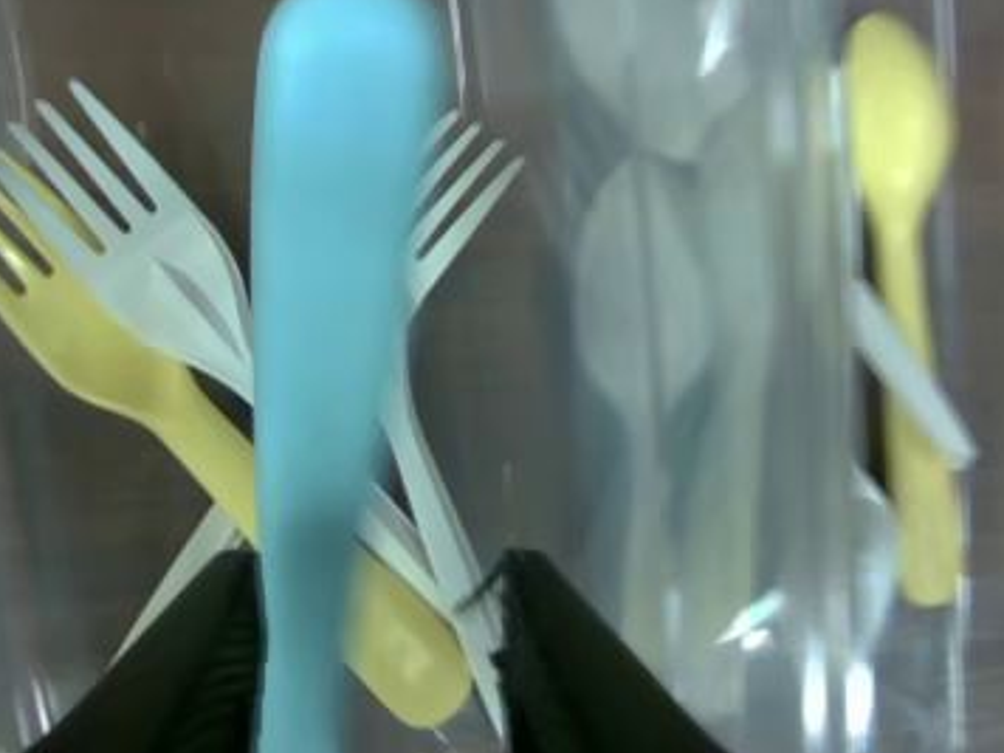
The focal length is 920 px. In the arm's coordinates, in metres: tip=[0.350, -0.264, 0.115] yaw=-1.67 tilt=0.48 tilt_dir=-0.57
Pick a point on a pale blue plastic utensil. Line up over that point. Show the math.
Pale blue plastic utensil: at (322, 320)
Where the gripper would land: (270, 407)
Offset right in the picture ≈ 0.012 m
Offset up in the picture ≈ 0.019 m
Picture right, in the arm's axes = (cos(yaw), sin(yaw)) = (cos(-1.67), sin(-1.67)) = (-0.099, -0.995)
Picture up, in the arm's axes = (-sin(yaw), cos(yaw)) = (0.995, -0.099)
Move = offset right × picture right + offset up × picture up = 0.012 × (-0.099, -0.995) + 0.019 × (0.995, -0.099) = (0.018, -0.014) m
New position = tip + move = (0.350, -0.264) + (0.018, -0.014) = (0.368, -0.278) m
Length of the move = √(0.018² + (-0.014)²) = 0.023 m
Lined up to begin with (within 0.02 m)? 0.023 ≥ 0.02, so no
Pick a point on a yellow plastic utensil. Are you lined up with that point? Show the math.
Yellow plastic utensil: at (102, 365)
Where the gripper would land: (270, 407)
Offset right in the picture ≈ -0.035 m
Offset up in the picture ≈ 0.011 m
Picture right, in the arm's axes = (cos(yaw), sin(yaw)) = (cos(-1.67), sin(-1.67)) = (-0.099, -0.995)
Picture up, in the arm's axes = (-sin(yaw), cos(yaw)) = (0.995, -0.099)
Move = offset right × picture right + offset up × picture up = -0.035 × (-0.099, -0.995) + 0.011 × (0.995, -0.099) = (0.014, 0.034) m
New position = tip + move = (0.350, -0.264) + (0.014, 0.034) = (0.364, -0.230) m
Length of the move = √(0.014² + 0.034²) = 0.037 m
Lined up (within 0.02 m)? 0.037 ≥ 0.02, so no
